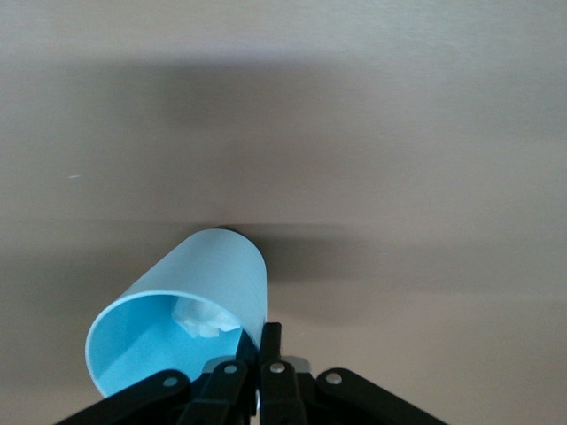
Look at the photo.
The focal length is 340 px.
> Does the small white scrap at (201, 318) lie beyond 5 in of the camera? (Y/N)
Y
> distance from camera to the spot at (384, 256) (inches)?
8.2 in
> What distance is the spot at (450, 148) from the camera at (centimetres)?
17.8 cm
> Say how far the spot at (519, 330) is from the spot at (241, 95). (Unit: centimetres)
23.4 cm
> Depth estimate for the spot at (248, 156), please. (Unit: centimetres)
18.6 cm
